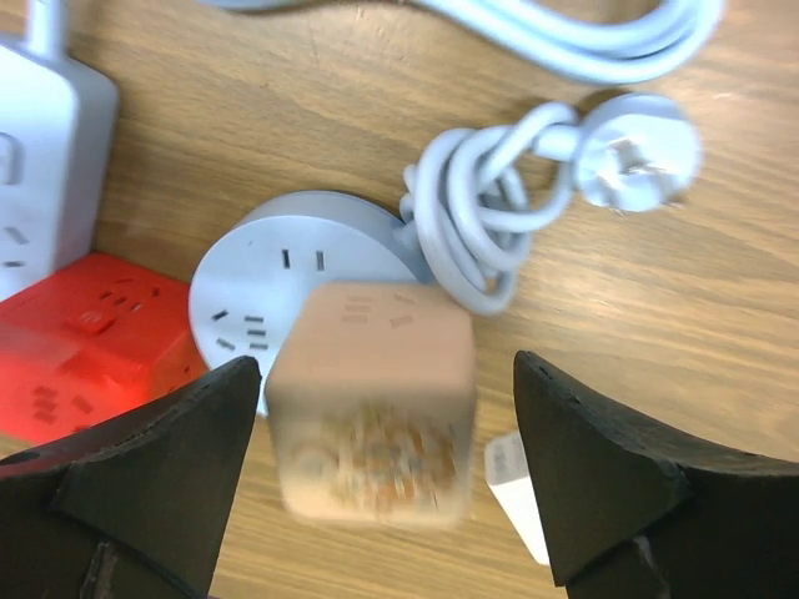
If you traced a finger across the picture starting from its right side, would it hit the white charger adapter at (59, 105) after the round white socket at (306, 240)? Return JSON.
Answer:
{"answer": "yes"}
Which should a helper touch first if told to work through the objects from left to right in this photo, the white charger adapter at (59, 105) or the tan cube plug at (370, 392)? Return JSON.
Answer:
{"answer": "the white charger adapter"}
